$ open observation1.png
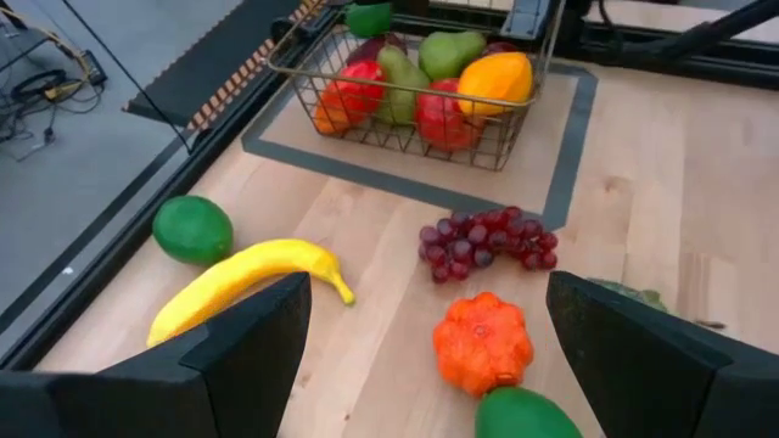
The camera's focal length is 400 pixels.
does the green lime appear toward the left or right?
Left
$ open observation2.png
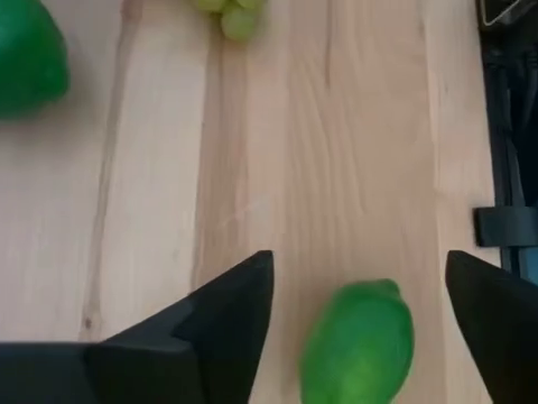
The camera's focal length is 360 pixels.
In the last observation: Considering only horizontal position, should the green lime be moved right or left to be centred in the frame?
Left
